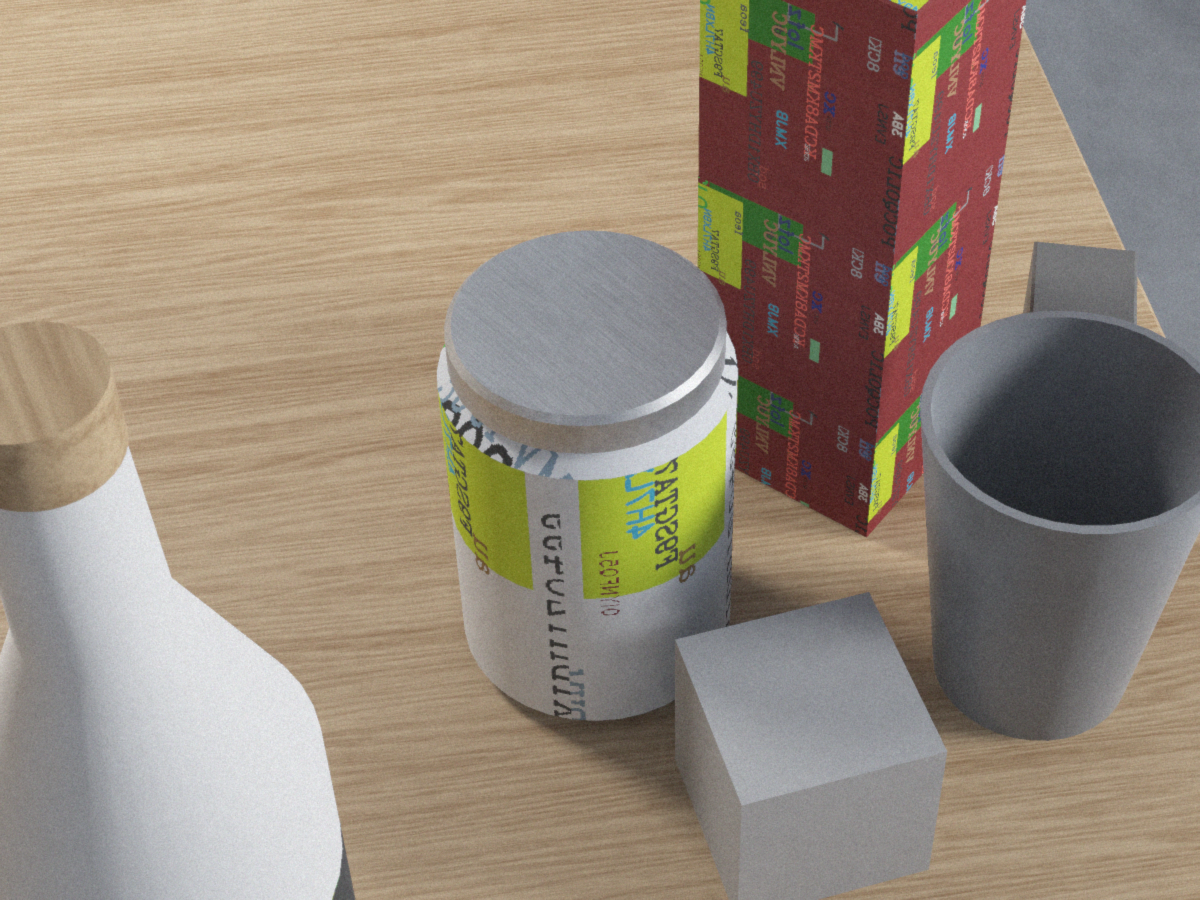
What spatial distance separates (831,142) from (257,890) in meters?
0.30

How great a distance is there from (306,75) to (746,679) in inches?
16.20

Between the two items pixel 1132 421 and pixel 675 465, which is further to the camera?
pixel 1132 421

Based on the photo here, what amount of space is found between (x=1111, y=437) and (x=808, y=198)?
0.12 m

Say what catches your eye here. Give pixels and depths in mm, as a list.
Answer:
- cube (807,752): 608 mm

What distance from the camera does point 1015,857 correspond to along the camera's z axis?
2.143 feet

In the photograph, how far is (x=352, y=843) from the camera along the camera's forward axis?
0.66 m

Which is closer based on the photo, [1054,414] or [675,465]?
[675,465]

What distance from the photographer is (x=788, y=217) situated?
66.6cm

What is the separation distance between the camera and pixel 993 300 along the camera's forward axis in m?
0.82

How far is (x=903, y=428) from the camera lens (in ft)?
2.37

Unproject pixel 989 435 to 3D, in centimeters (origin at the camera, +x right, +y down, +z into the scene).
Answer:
(12.0, -0.4, 67.3)

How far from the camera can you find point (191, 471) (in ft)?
2.53

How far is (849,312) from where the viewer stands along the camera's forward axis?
2.215ft

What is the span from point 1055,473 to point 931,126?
0.13m

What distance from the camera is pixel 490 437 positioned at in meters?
0.61

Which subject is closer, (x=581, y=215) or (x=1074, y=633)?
(x=1074, y=633)

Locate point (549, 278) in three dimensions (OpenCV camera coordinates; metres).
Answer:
(-0.015, -0.050, 0.630)
